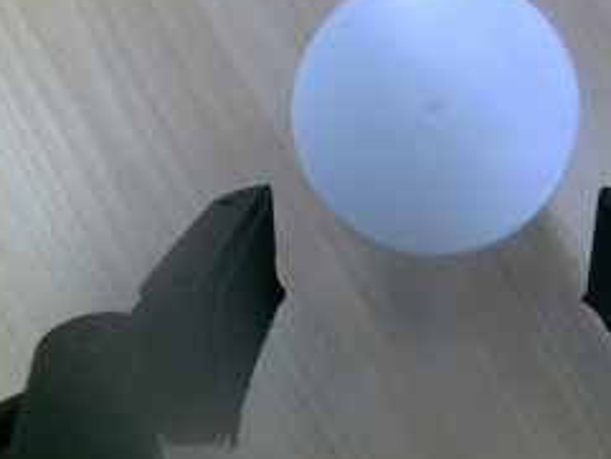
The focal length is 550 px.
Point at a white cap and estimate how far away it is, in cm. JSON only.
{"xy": [434, 100], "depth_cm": 7.8}
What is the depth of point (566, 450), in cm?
13.4
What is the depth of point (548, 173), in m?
0.08
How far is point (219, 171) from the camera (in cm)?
13.6
